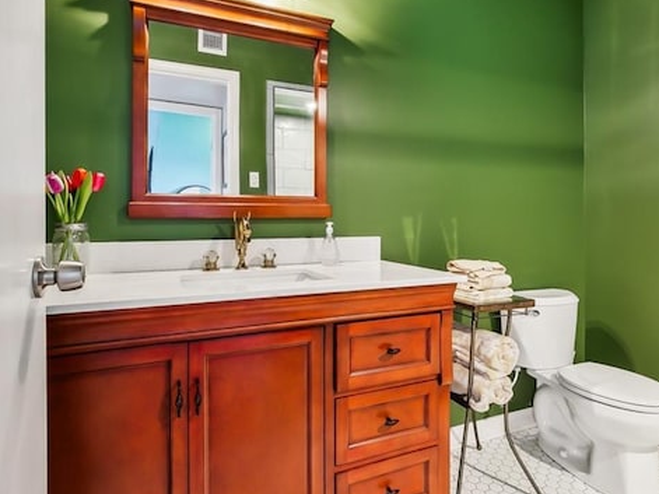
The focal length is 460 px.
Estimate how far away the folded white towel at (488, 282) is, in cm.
178.3
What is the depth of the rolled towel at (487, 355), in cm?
177.3
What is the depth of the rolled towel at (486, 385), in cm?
175.0
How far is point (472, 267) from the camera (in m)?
1.820
